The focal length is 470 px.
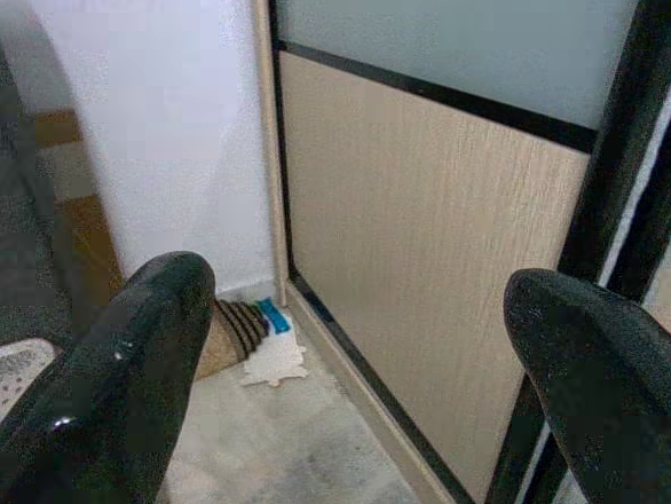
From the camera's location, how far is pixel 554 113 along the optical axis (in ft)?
1.455

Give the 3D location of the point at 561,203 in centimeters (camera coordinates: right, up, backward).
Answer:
(21.9, 4.7, -45.3)

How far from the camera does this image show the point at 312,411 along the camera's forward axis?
1.059 metres

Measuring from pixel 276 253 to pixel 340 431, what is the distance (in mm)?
524

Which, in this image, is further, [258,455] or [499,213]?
[258,455]

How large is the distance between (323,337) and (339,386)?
0.126 meters

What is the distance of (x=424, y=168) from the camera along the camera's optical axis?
64.3 cm

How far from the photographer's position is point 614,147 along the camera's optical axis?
39.0 centimetres

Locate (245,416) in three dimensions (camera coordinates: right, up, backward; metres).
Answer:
(-0.208, -0.380, -1.076)

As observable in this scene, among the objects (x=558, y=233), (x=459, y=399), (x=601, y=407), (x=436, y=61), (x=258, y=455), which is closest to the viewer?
(x=601, y=407)

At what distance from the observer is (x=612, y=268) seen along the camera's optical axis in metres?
0.429

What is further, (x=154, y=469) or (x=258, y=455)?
(x=258, y=455)

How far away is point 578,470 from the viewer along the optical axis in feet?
0.255

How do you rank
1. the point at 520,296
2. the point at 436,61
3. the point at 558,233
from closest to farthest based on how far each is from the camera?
the point at 520,296 → the point at 558,233 → the point at 436,61

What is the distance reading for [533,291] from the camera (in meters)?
0.091

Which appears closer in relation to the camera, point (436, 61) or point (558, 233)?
point (558, 233)

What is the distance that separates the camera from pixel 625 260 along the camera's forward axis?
0.421 m

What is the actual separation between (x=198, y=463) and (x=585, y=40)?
1.008m

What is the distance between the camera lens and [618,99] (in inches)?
14.78

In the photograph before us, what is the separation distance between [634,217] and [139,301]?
436mm

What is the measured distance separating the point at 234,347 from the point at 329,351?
247 millimetres

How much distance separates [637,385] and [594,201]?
408 millimetres

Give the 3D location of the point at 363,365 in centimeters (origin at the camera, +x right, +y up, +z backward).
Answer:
(6.1, -25.1, -102.9)
